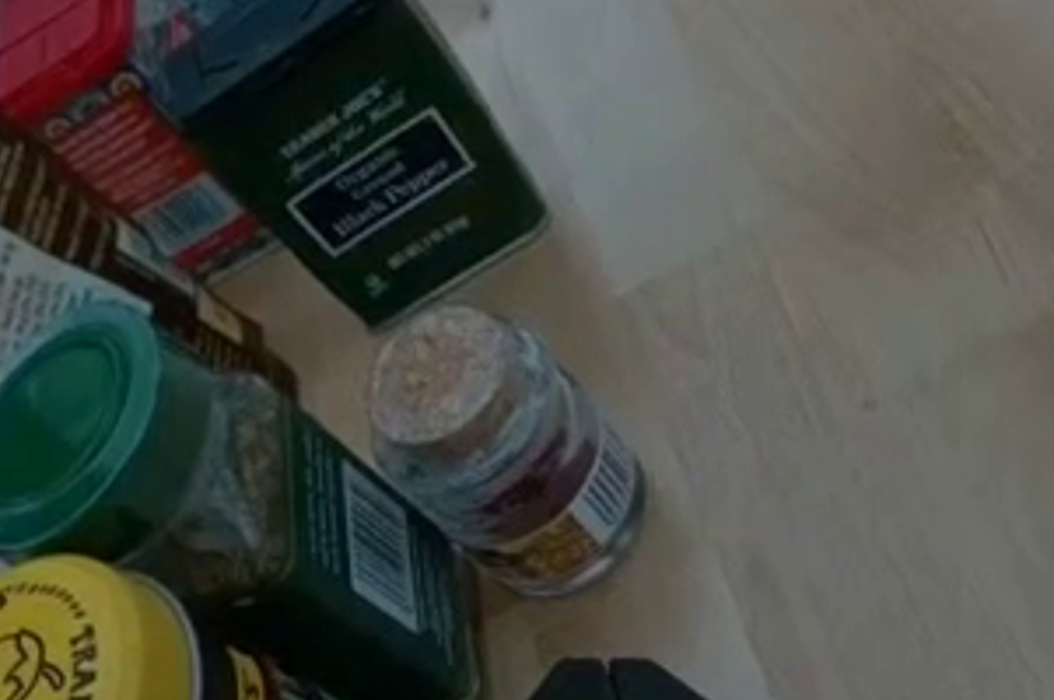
Question: What does the small jar at (502, 453) measure across?
Answer: about 39 millimetres

Question: What's the as-the-crow-flies distance from the green-lidded jar at (145, 460) to the small jar at (502, 453)?
Answer: about 70 millimetres

Question: How far into the scene is the green-lidded jar at (145, 460), counting from the camera?
Answer: about 173 millimetres

